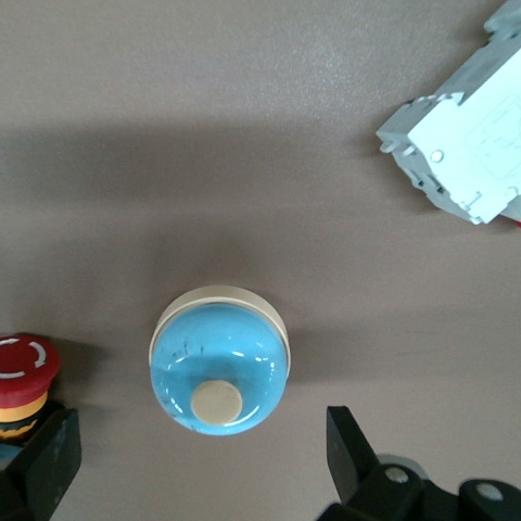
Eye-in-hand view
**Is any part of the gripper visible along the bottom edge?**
Yes, black gripper parts.

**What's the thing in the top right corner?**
It's a pale grey plastic housing that looks like a DIN-rail electrical module.

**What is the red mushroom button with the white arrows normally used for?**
It's an emergency stop, used to shut a machine down quickly.

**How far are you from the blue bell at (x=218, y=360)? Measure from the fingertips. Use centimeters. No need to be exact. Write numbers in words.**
Two centimetres.

